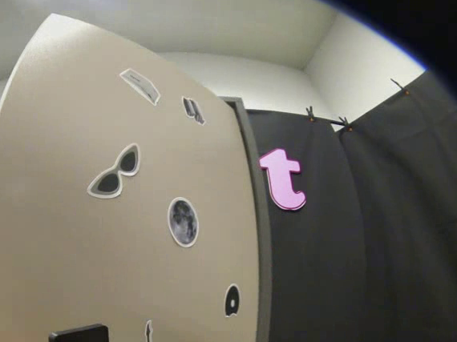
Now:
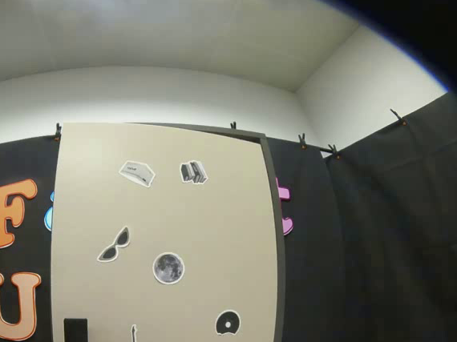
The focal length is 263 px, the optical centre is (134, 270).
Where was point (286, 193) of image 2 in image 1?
[296, 166]
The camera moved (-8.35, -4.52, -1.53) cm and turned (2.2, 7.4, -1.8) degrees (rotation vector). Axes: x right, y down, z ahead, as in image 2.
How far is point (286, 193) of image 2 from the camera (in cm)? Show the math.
Same point in image 1: (296, 166)
Lens distortion: too large to triangulate
Depth ≈ 91.4 cm
